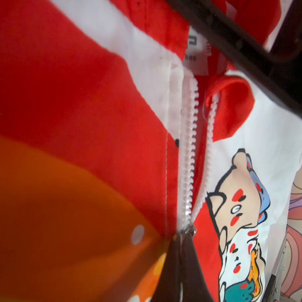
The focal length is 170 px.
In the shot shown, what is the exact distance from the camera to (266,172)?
0.548ft

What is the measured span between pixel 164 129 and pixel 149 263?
67 mm

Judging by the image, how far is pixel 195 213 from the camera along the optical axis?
10.5 cm

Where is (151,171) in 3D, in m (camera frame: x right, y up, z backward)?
(0.001, -0.010, -0.087)

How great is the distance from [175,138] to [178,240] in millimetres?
51

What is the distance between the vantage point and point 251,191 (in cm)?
14.7

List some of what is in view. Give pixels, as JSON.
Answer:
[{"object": "zipper slider", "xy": [188, 231]}]

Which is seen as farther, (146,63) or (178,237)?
(178,237)

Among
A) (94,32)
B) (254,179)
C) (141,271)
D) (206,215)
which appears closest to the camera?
(94,32)

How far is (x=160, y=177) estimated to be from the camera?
9.1 cm

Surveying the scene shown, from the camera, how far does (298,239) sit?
516 millimetres

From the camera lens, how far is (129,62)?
0.203 feet

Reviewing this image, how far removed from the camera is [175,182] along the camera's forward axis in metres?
0.096

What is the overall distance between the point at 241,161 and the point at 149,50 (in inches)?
4.45

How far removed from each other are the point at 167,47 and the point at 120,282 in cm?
10.1

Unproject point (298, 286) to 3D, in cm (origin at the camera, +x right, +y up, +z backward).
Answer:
(53.1, -46.1, -53.8)

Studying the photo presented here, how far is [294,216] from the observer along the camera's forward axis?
0.514 metres

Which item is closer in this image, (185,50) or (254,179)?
(185,50)
